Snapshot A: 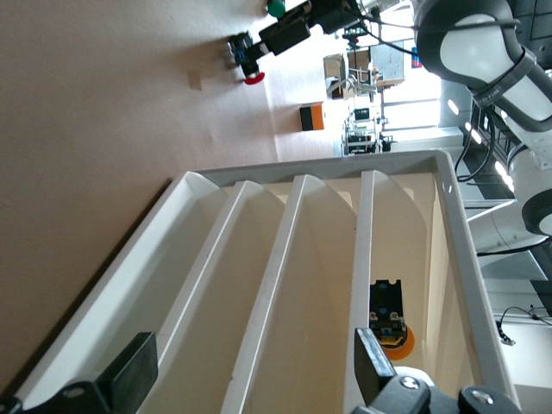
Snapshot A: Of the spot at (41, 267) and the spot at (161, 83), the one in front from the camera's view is the spot at (41, 267).
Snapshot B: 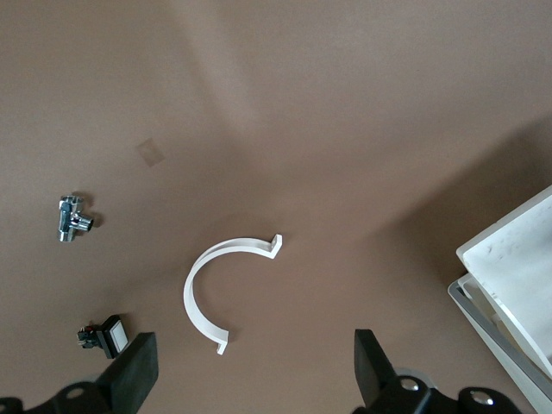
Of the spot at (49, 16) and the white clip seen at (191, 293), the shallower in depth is the spot at (49, 16).
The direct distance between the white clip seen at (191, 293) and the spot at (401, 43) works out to 41.2 cm.
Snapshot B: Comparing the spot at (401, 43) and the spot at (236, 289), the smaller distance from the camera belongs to the spot at (401, 43).
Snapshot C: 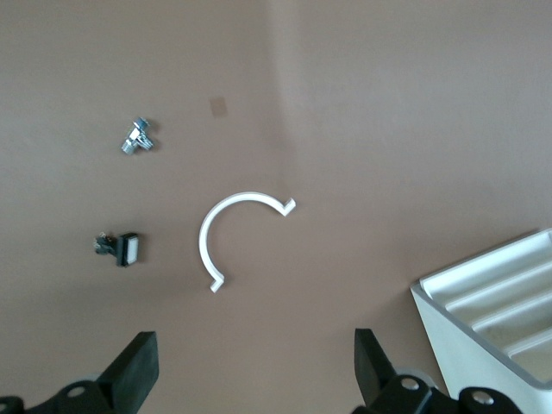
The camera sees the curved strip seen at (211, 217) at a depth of 54.5 cm.
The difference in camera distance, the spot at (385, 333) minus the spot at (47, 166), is 8.3 cm.
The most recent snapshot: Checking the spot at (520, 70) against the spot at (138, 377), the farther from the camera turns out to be the spot at (520, 70).
